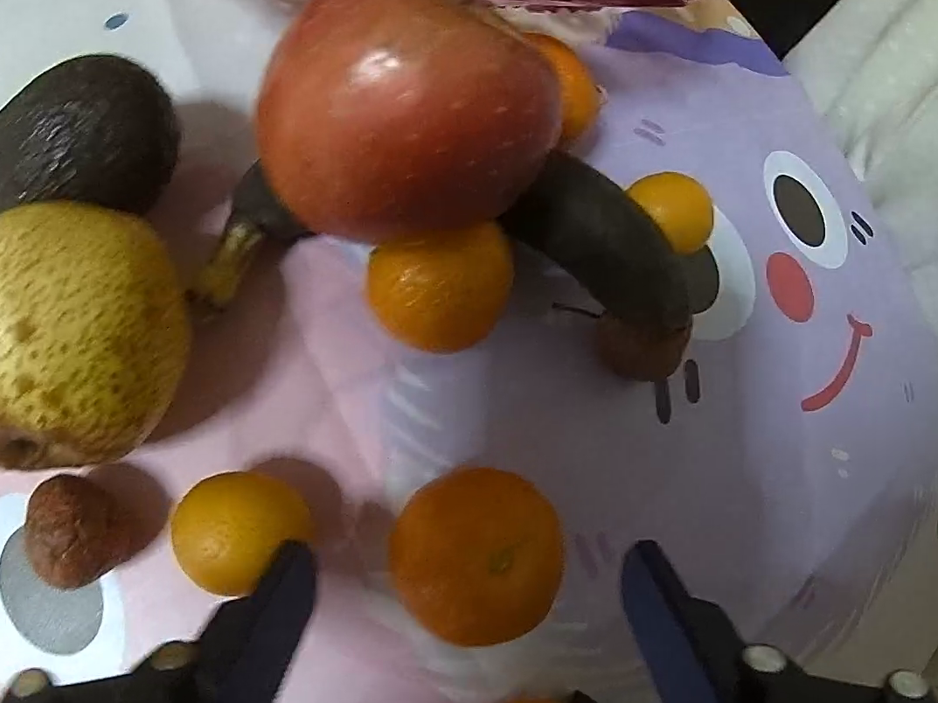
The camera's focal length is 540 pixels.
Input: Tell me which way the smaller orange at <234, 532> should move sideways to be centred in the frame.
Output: Right.
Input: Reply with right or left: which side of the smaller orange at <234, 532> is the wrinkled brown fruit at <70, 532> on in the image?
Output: Left.
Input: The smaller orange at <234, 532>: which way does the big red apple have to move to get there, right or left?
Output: Left.
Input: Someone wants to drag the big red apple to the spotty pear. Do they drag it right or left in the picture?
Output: Left.
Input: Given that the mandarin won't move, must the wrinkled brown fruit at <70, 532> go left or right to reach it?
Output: Right.
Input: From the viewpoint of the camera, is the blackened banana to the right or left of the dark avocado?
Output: Right.
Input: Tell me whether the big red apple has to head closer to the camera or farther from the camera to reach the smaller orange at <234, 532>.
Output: Farther.
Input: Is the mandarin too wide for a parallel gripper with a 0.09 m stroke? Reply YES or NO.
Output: NO.
